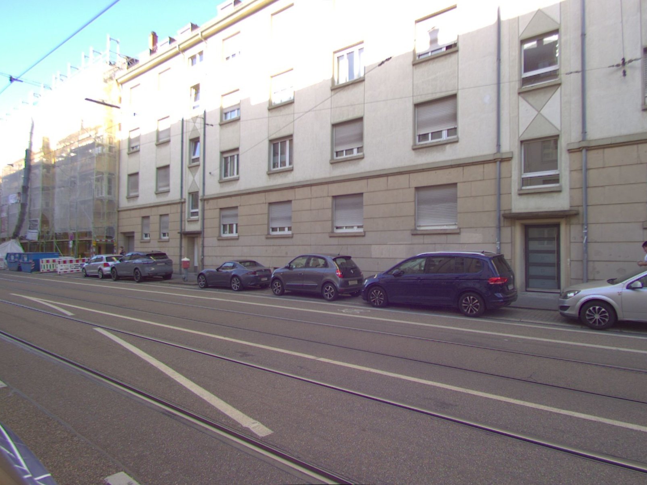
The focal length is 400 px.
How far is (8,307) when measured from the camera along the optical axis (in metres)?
11.1

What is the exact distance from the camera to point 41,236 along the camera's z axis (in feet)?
122

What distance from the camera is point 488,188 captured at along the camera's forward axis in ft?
45.4

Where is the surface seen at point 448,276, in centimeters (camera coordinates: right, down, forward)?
(333, 88, 1070)

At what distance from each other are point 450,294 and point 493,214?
460 cm

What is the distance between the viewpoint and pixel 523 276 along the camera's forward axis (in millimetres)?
13247

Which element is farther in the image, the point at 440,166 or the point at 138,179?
the point at 138,179

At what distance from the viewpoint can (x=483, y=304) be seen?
396 inches

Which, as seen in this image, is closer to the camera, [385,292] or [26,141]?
[385,292]

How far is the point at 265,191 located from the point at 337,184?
462cm

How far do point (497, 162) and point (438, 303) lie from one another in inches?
232

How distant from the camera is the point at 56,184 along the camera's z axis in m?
34.9

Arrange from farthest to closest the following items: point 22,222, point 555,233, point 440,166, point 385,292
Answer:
point 22,222 > point 440,166 > point 555,233 > point 385,292

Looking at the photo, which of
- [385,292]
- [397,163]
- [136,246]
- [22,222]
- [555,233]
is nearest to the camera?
[385,292]

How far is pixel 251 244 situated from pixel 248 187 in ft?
9.87

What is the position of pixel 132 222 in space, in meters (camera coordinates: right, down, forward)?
(-14.05, -1.47, 29.99)

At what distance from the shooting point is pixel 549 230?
13123mm

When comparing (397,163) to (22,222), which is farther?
(22,222)

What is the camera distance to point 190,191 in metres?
25.5

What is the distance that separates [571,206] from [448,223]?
3.99 meters

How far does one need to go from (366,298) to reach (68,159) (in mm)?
31632

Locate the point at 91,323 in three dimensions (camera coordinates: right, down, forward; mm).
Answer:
(-4804, 1630, 8437)

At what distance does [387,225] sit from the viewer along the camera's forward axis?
16.4 meters
